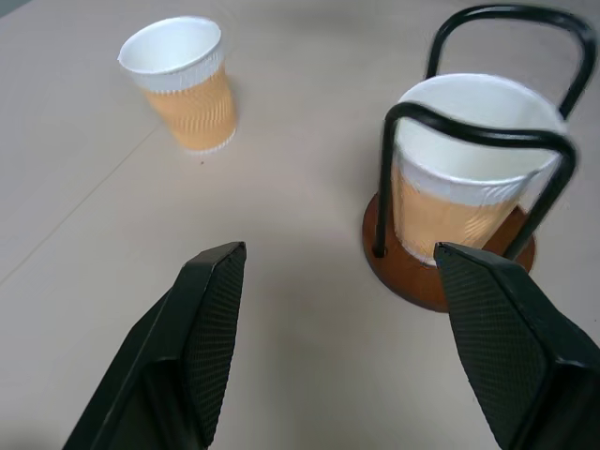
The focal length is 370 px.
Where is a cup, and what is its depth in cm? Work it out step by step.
Pixel: (172, 58)
Edge pixels: (154, 108), (223, 56)
Apparent span = sqrt((223 - 154)**2 + (108 - 56)**2) = 86 px
Physical span ~ 6.6 cm
Depth = focal length * physical span / apparent span = 370 * 6.6 / 86 = 28.4 cm
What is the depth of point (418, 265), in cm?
22.8
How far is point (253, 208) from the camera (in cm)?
28.6
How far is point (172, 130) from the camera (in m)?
0.31
